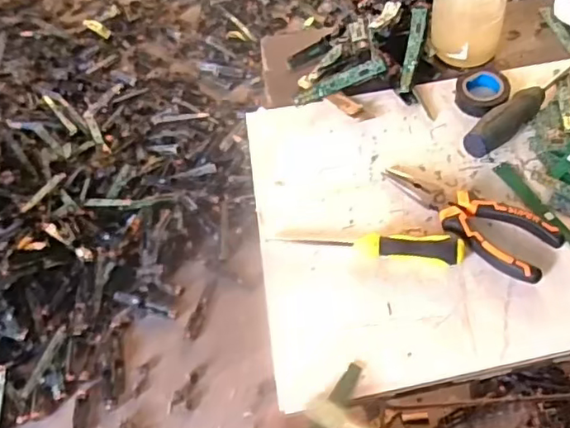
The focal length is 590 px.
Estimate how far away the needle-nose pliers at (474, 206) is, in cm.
49.3
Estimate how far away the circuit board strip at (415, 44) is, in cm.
60.6
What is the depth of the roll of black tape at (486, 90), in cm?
58.1
